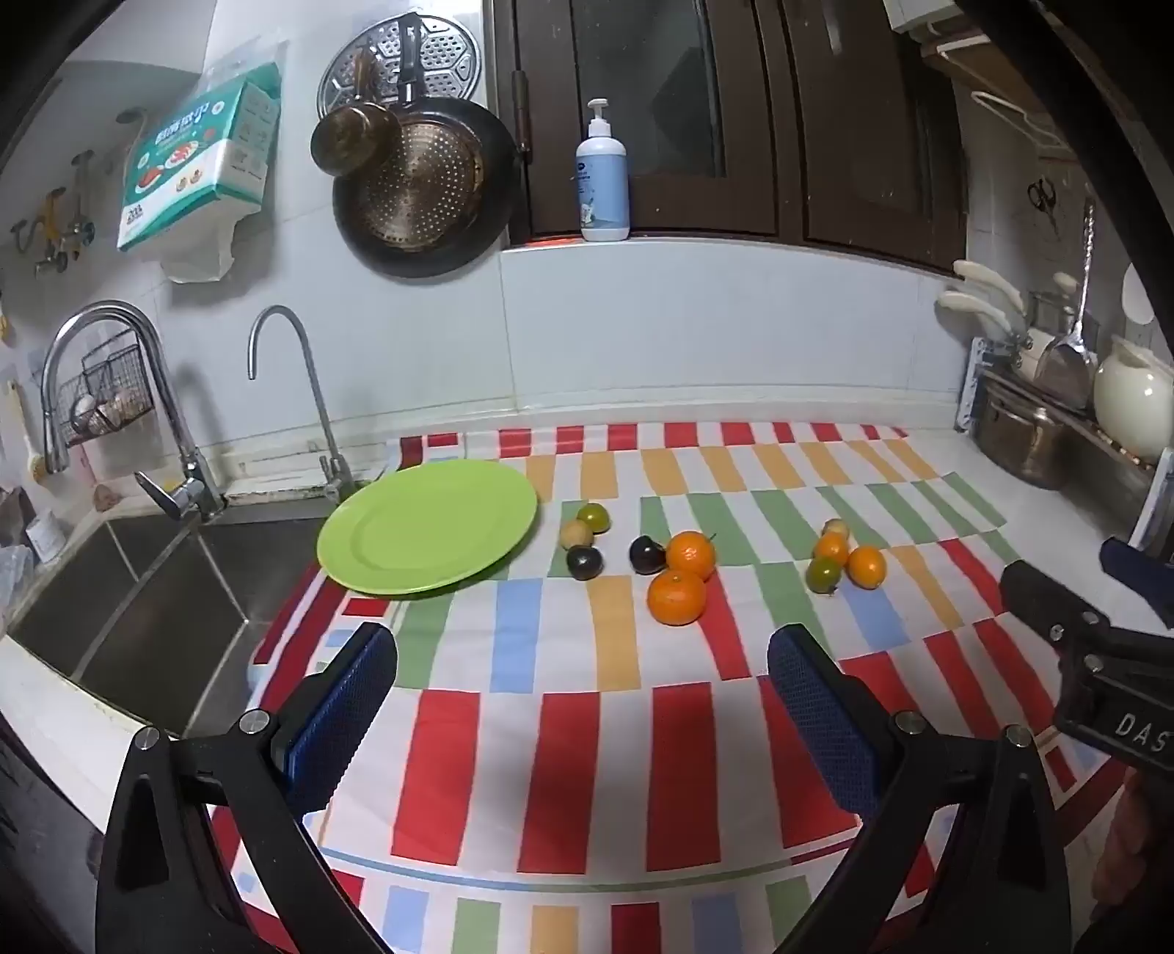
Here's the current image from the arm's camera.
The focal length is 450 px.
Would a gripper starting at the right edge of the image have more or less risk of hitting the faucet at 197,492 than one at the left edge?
Less.

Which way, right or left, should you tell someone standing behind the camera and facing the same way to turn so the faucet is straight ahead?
Left.

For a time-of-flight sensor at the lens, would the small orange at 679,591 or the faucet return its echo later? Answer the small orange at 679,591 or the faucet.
The faucet.

